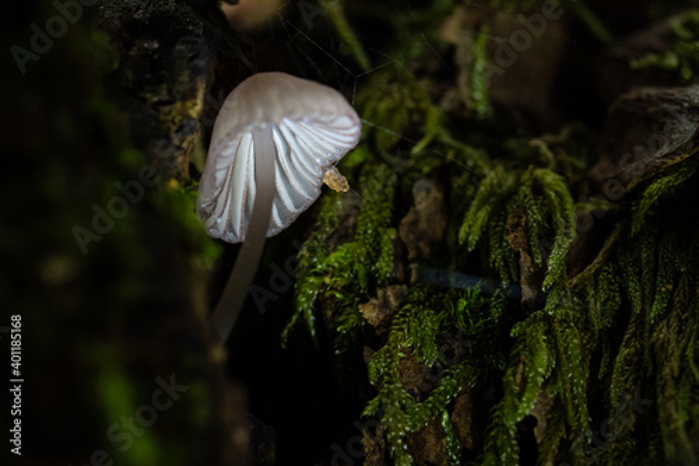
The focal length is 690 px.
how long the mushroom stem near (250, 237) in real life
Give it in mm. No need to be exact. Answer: 27
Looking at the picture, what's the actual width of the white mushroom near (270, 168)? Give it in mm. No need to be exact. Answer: 18
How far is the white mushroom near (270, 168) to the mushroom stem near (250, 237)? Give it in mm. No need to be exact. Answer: 10
